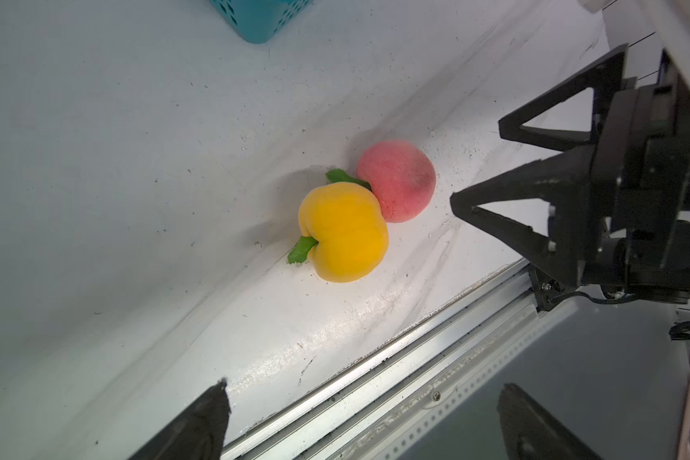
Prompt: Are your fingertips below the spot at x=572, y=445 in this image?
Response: Nope.

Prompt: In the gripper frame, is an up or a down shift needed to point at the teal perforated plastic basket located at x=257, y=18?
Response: In the end effector's frame, pointing straight at the teal perforated plastic basket located at x=257, y=18 requires the gripper to move up.

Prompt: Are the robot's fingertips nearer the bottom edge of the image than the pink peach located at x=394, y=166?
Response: Yep.

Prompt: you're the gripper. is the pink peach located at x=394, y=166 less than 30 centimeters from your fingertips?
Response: Yep

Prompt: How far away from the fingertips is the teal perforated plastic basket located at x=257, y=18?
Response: Around 250 millimeters to the teal perforated plastic basket located at x=257, y=18.

